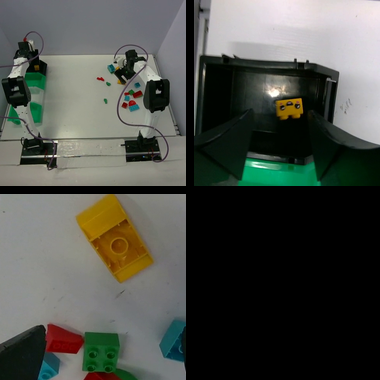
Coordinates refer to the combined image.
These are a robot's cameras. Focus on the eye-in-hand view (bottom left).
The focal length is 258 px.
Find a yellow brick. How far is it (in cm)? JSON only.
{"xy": [115, 238], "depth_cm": 18.0}
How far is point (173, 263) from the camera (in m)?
0.217
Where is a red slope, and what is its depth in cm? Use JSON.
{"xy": [62, 338], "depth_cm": 22.4}
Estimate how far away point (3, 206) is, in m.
0.179
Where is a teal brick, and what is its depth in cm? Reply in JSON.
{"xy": [175, 340], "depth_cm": 22.8}
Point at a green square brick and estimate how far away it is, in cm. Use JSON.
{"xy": [101, 351], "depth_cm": 22.9}
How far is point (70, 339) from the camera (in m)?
0.229
